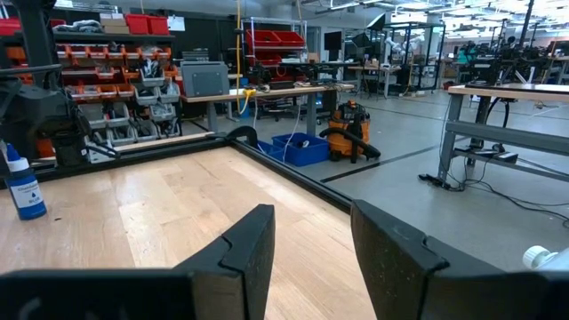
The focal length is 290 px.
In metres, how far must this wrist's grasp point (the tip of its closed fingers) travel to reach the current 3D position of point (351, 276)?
0.25

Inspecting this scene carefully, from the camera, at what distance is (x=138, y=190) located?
54.9cm

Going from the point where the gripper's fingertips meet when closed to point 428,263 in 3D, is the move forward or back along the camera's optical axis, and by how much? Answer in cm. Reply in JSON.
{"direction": "back", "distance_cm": 4.9}

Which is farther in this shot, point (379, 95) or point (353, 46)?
point (379, 95)

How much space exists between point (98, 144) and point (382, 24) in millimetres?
5271

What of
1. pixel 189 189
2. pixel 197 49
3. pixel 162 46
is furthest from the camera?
pixel 197 49

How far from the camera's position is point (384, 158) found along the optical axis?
9.621 ft

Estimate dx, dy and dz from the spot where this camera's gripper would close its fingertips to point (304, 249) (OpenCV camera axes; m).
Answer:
(0.014, 0.094, 0.261)

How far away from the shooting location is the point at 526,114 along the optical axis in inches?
150.00

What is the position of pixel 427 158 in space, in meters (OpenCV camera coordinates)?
(1.432, -0.029, 2.890)

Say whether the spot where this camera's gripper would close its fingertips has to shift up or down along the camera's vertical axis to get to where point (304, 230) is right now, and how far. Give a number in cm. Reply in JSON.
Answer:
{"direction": "down", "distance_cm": 8.0}

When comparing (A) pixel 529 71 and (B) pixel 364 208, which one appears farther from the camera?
(A) pixel 529 71

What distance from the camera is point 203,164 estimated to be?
0.67 metres

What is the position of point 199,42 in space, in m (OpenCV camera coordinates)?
(-1.156, -1.612, 3.870)

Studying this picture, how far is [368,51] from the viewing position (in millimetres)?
5025

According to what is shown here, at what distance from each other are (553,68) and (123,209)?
507.5 centimetres

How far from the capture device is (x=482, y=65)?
8.213 ft

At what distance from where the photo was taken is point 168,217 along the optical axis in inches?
17.89

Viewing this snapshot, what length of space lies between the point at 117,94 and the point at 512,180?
3.16 meters

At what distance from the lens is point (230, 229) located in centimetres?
7.6

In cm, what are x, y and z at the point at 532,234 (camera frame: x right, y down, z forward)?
(146.9, 43.2, 169.3)

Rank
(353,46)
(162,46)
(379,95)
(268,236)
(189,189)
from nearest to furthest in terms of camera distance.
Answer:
(268,236)
(189,189)
(162,46)
(353,46)
(379,95)

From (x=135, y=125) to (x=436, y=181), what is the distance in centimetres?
241.6

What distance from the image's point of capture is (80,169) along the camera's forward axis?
0.63m

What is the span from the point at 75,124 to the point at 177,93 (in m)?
1.68

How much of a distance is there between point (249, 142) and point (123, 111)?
167.5 centimetres
